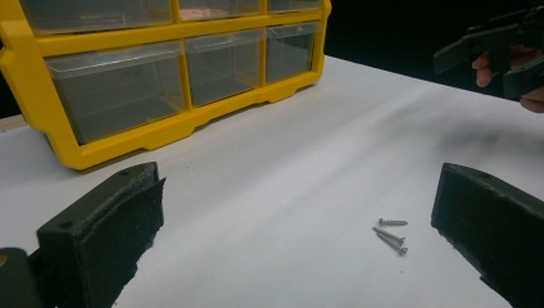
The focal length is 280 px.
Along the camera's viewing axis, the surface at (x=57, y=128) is 0.23 m out.
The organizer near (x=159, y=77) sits 0.29 m from the camera.
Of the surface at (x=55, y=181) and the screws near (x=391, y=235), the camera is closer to the screws near (x=391, y=235).
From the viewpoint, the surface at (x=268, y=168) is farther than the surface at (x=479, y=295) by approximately 0.10 m.
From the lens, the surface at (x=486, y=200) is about 0.07 m away.
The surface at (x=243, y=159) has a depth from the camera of 0.30 m.
